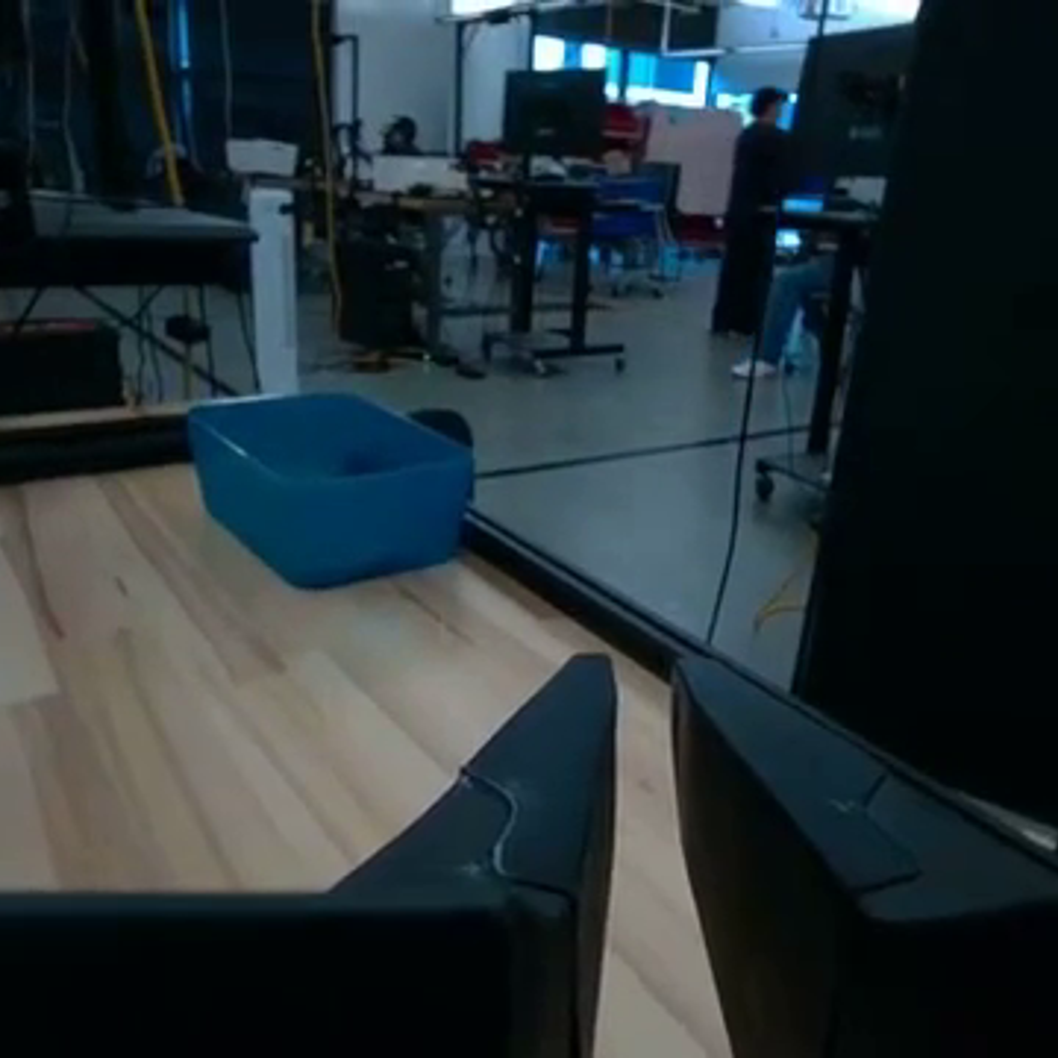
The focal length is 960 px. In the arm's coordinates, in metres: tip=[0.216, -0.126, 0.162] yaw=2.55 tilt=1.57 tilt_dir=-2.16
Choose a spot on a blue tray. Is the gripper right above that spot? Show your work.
Blue tray: at (336, 483)
Where the gripper would land: below the image
Error right in the image ≈ -0.121 m
Error up in the image ≈ 0.396 m
Image right, in the arm's axes = (cos(yaw), sin(yaw)) = (cos(2.55), sin(2.55)) = (-0.830, 0.558)
Image up, in the arm's axes = (-sin(yaw), cos(yaw)) = (-0.558, -0.830)
Move = error right * image right + error up * image up = -0.121 * (-0.830, 0.558) + 0.396 * (-0.558, -0.830) = (-0.121, -0.396) m
New position = tip + move = (0.216, -0.126) + (-0.121, -0.396) = (0.095, -0.522) m
Length of the move = sqrt((-0.121)^2 + (-0.396)^2) = 0.414 m
Lined up (within 0.02 m)? 0.414 >= 0.02, so no
